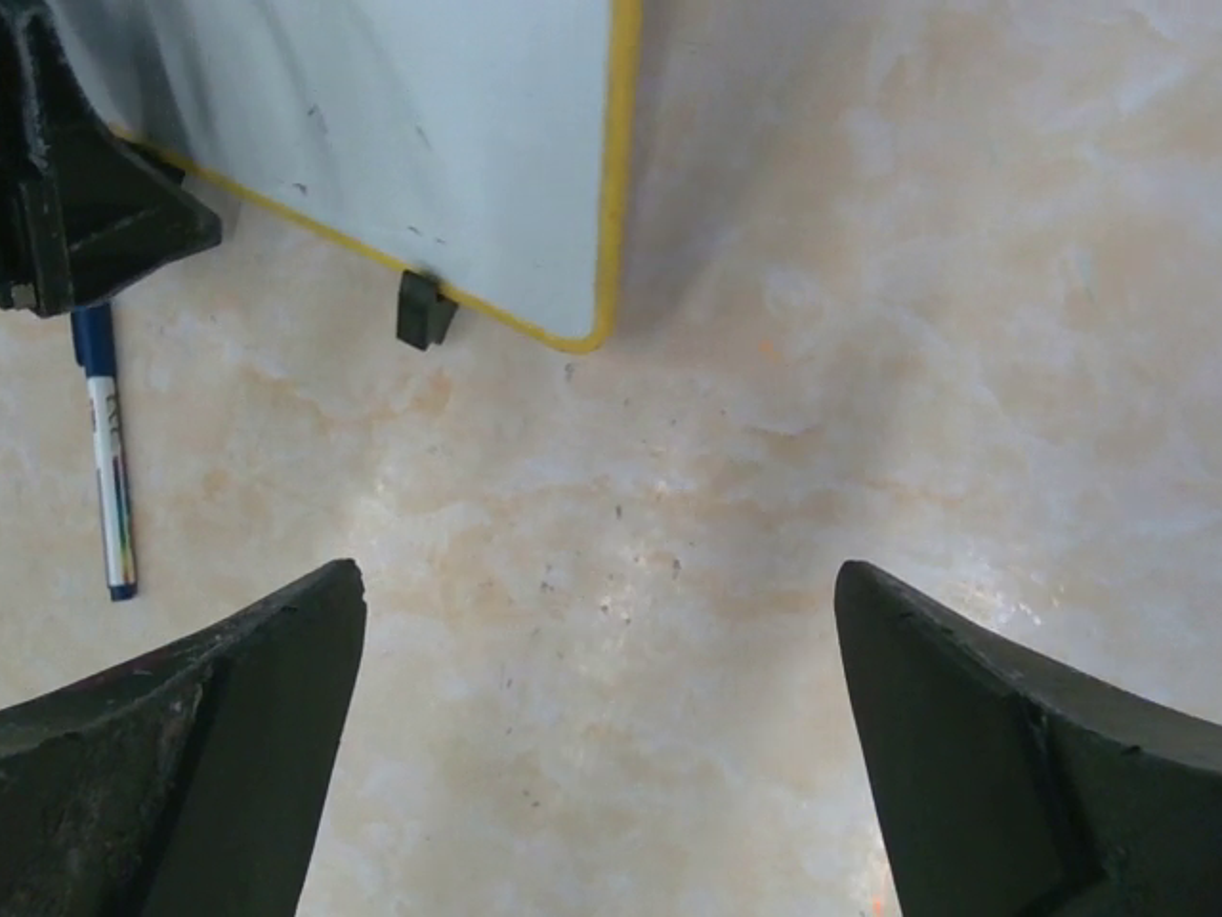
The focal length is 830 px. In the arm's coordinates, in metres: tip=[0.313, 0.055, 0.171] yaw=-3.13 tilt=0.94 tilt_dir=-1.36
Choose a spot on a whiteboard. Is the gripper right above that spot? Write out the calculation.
Whiteboard: at (415, 123)
Where the gripper would land: (718, 541)
Offset right in the image ≈ -0.080 m
Offset up in the image ≈ 0.127 m
Image right, in the arm's axes = (cos(yaw), sin(yaw)) = (cos(-3.13), sin(-3.13)) = (-1.000, -0.012)
Image up, in the arm's axes = (-sin(yaw), cos(yaw)) = (0.012, -1.000)
Move = offset right × image right + offset up × image up = -0.080 × (-1.000, -0.012) + 0.127 × (0.012, -1.000) = (0.082, -0.126) m
New position = tip + move = (0.313, 0.055) + (0.082, -0.126) = (0.395, -0.071) m
Distance to move = √(0.082² + (-0.126)²) = 0.150 m
Lined up (within 0.02 m)? 0.150 ≥ 0.02, so no
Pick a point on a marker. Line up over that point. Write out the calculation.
Marker: at (100, 390)
Where the gripper would land: (718, 541)
Offset right in the image ≈ -0.274 m
Offset up in the image ≈ 0.062 m
Image right, in the arm's axes = (cos(yaw), sin(yaw)) = (cos(-3.13), sin(-3.13)) = (-1.000, -0.012)
Image up, in the arm's axes = (-sin(yaw), cos(yaw)) = (0.012, -1.000)
Move = offset right × image right + offset up × image up = -0.274 × (-1.000, -0.012) + 0.062 × (0.012, -1.000) = (0.275, -0.059) m
New position = tip + move = (0.313, 0.055) + (0.275, -0.059) = (0.588, -0.004) m
Distance to move = √(0.275² + (-0.059)²) = 0.281 m
Lined up to begin with (within 0.02 m)? 0.281 ≥ 0.02, so no
